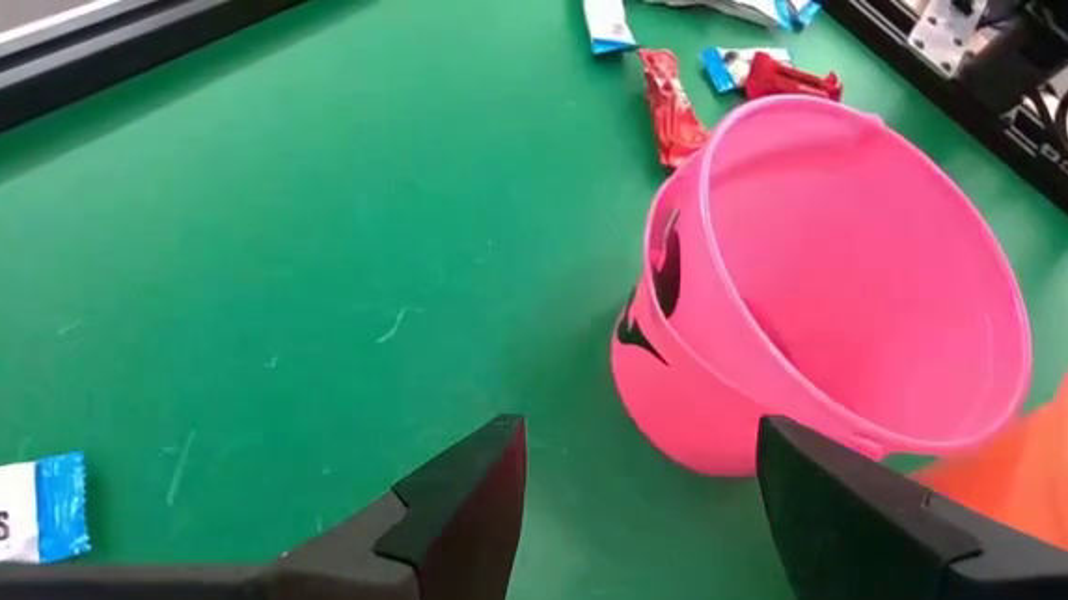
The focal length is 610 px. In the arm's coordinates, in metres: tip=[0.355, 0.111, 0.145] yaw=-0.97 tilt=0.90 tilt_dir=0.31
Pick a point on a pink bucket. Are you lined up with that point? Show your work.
Pink bucket: at (834, 300)
Going straight down, the gripper lands at: (490, 568)
Gap right in the picture ≈ 0.158 m
Gap up in the picture ≈ 0.129 m
Picture right, in the arm's axes = (cos(yaw), sin(yaw)) = (cos(-0.97), sin(-0.97)) = (0.565, -0.825)
Picture up, in the arm's axes = (-sin(yaw), cos(yaw)) = (0.825, 0.565)
Move = gap right × picture right + gap up × picture up = 0.158 × (0.565, -0.825) + 0.129 × (0.825, 0.565) = (0.196, -0.057) m
Goal = tip + move = (0.355, 0.111) + (0.196, -0.057) = (0.551, 0.054) m
Length of the move = √(0.196² + (-0.057)²) = 0.204 m
Lined up (within 0.02 m)? 0.204 ≥ 0.02, so no
